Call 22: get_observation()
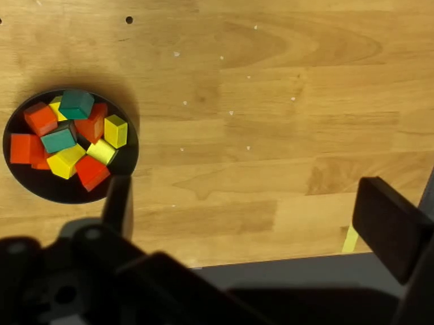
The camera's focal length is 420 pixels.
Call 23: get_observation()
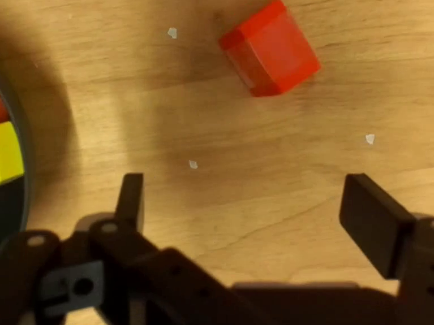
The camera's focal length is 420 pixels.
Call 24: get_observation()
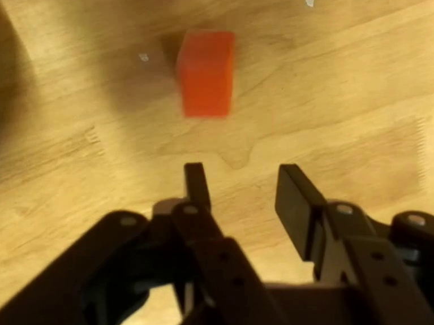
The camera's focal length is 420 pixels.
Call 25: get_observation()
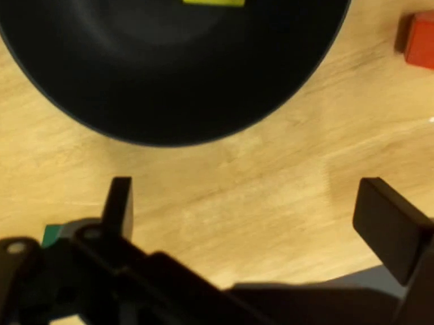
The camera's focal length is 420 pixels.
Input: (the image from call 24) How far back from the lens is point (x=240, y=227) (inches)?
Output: roughly 12.8in
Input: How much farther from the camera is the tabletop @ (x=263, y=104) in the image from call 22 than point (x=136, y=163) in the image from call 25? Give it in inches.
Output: 12.5in
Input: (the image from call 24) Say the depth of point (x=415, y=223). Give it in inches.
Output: roughly 4.9in
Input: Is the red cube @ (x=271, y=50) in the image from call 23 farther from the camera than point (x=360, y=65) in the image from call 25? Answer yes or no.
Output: no
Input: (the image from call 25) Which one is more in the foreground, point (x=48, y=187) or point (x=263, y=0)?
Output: point (x=263, y=0)
